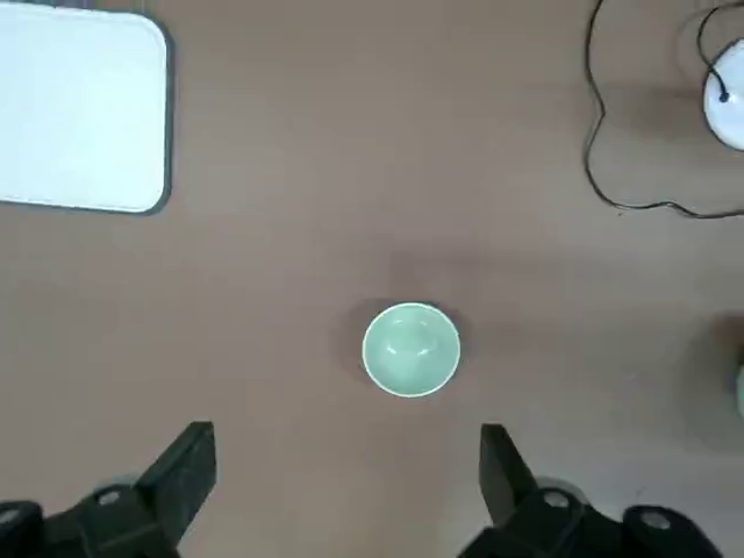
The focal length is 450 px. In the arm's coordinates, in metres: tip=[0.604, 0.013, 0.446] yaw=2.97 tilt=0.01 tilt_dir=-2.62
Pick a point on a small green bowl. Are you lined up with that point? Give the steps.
Small green bowl: pixel (412, 340)
Where the gripper would land: (371, 282)
Error right in the picture ≈ 0.052 m
Error up in the picture ≈ -0.074 m
Picture right, in the arm's axes = (cos(yaw), sin(yaw)) = (cos(2.97), sin(2.97)) = (-0.985, 0.171)
Picture up, in the arm's axes = (-sin(yaw), cos(yaw)) = (-0.171, -0.985)
Move = error right · picture right + error up · picture up = 0.052 · (-0.985, 0.171) + (-0.074) · (-0.171, -0.985) = (-0.039, 0.082) m
Goal = tip + move = (0.604, 0.013) + (-0.039, 0.082) = (0.565, 0.095) m
Length of the move = √((-0.039)² + 0.082²) = 0.091 m
Lined up (within 0.02 m)? 0.091 ≥ 0.02, so no
